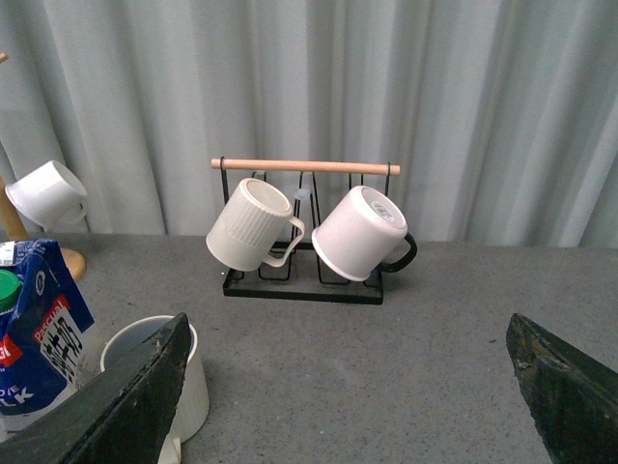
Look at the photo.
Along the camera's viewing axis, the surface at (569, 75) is 21.2 in out.
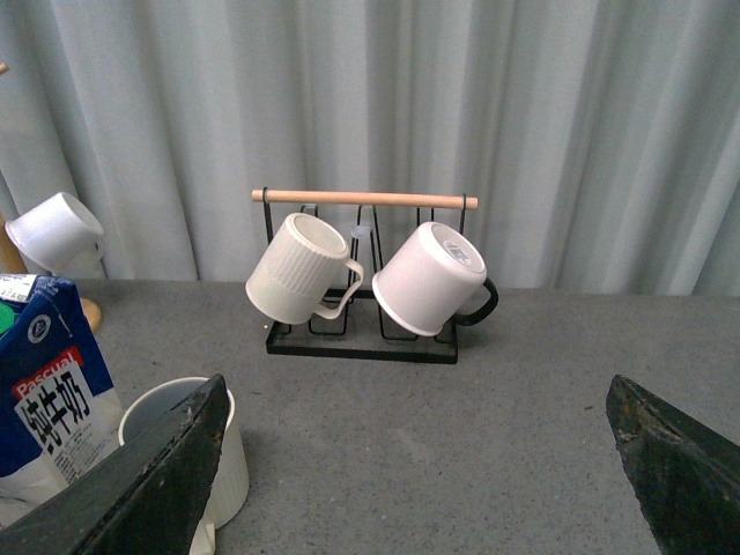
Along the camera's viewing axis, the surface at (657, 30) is 20.7 in out.
